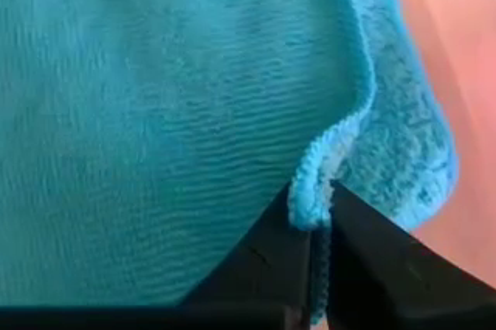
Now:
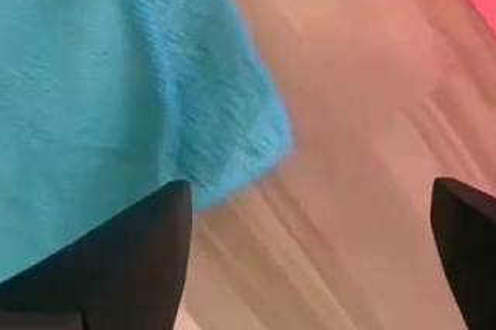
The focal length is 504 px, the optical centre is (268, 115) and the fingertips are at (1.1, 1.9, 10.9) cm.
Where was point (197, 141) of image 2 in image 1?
[367, 178]
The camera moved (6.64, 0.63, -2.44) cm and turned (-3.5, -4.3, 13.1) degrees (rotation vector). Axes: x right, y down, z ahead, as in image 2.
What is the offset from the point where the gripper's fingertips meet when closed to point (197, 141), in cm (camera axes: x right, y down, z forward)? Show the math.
Match in image 1: (367, 178)
Lens distortion: small
With the camera's turn undone = (367, 178) rotated by (3.5, 4.3, -13.1) degrees = (415, 119)
Parallax in x = 415 - 197 = 218 px
Pixels from centre = 415 - 268 = 147 px
Depth = (focal length · move right - pixels from centre · move ahead) / parallax = (504 · 6.64 - 147 · (-2.44)) / 218 = (3346.56 - (-358.68)) / 218 = 3705.24 / 218 = 17.0 cm
Right of the camera = (x - centre x) · depth / focal length = (197 - 268) · 17.0 / 504 = -2.4 cm
Down from the camera = (y - centre y) · depth / focal length = (141 - 115) · 17.0 / 504 = 0.9 cm
Offset = (right, down, depth) - fingertips = (-2.4, 0.9, 17.0) - (1.1, 1.9, 10.9) = (-3.5, -1.0, 6.1) cm
Is that point where the fingertips would close? no
